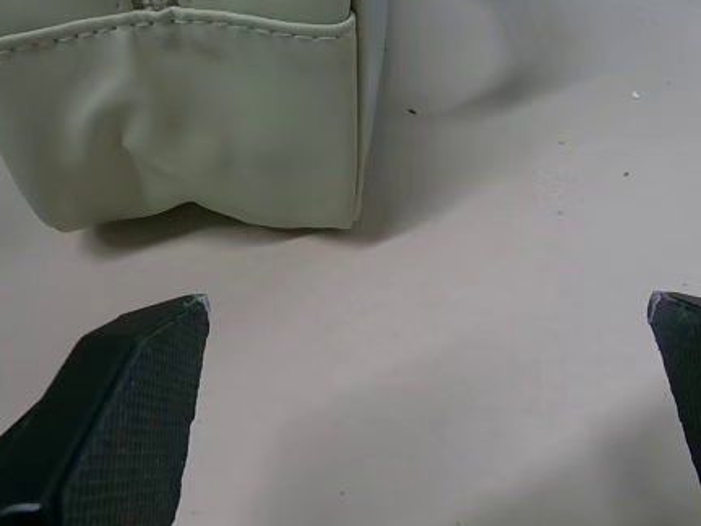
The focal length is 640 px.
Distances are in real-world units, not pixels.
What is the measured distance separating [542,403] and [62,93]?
0.14 meters

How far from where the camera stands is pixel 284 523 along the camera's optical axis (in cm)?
13.6

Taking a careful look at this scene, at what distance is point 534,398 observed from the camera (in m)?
0.15

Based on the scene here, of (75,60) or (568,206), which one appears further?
(568,206)

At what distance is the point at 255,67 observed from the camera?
0.495ft

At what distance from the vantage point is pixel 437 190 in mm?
208

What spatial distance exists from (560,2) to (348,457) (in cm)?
24.7

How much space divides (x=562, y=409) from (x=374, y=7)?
10.4cm

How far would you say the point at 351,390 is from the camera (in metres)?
0.16

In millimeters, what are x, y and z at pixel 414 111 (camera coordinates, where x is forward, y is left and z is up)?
(239, -24, 57)

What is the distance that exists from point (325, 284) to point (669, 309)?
0.340 ft

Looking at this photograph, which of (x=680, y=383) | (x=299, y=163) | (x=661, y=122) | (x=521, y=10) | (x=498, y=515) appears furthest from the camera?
(x=521, y=10)

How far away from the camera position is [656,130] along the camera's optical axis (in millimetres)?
226

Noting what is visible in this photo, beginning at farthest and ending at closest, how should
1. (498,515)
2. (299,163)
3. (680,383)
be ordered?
(299,163)
(498,515)
(680,383)

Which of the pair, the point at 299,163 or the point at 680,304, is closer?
the point at 680,304

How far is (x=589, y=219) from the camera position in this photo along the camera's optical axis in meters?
0.20

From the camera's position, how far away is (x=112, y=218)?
0.19m

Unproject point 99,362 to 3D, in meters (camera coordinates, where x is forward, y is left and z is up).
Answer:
(0.073, 0.028, -0.011)

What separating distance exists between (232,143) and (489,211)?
0.08m

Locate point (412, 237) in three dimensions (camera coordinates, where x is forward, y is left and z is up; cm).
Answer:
(19.4, -1.9, 0.8)

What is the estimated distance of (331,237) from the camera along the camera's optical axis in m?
0.20

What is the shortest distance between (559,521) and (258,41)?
123 mm

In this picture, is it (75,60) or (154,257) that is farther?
(154,257)
